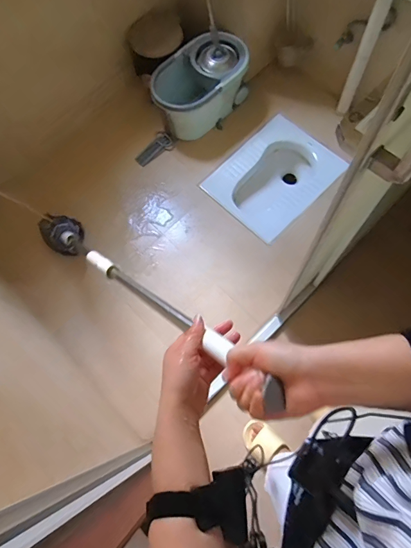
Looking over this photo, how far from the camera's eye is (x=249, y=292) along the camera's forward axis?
1.505 meters

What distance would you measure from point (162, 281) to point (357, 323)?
97.9 cm

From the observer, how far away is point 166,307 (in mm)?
581

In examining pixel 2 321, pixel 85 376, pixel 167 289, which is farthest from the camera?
pixel 167 289

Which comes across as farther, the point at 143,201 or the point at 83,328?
the point at 143,201

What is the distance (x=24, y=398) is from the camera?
785mm

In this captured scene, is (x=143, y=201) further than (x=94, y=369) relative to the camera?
Yes

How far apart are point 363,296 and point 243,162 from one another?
0.842 meters

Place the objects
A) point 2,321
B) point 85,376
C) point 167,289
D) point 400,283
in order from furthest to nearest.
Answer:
point 400,283, point 167,289, point 85,376, point 2,321

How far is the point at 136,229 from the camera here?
1.547 metres

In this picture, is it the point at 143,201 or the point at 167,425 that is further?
the point at 143,201

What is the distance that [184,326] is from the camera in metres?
0.527

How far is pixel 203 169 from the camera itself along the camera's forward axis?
1.604 m

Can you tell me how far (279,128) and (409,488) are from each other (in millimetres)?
1560

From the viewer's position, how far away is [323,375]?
346 mm

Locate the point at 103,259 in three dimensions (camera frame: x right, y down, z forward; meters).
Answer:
(-0.248, -0.035, 0.915)

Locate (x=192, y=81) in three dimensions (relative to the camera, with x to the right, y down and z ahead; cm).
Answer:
(-5.5, -80.1, 156.4)

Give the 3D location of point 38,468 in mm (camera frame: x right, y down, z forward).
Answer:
(-276, 321, 620)

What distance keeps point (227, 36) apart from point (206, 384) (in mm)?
1524

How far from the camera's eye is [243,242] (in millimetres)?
1531

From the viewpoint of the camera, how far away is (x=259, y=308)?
4.847 ft

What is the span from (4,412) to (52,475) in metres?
0.147

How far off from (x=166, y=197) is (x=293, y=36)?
2.723 feet
